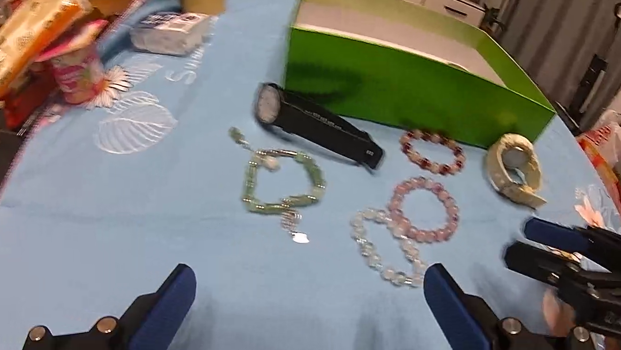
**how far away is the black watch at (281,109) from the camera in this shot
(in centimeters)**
20.0

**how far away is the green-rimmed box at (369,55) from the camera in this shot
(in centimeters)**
19.2

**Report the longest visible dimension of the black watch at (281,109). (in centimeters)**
10.6

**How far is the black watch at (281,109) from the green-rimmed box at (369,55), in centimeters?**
7.7

